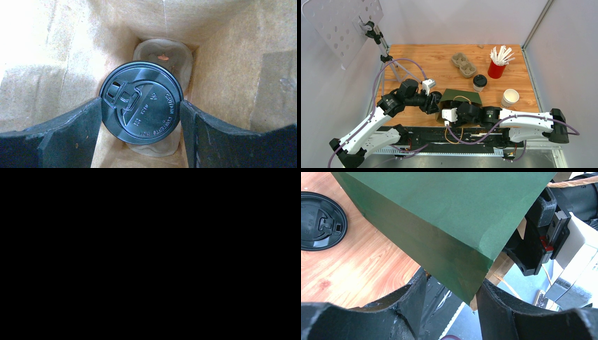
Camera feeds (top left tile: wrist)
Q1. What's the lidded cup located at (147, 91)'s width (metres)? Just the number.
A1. 0.074

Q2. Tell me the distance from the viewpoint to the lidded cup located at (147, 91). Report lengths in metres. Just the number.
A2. 0.135

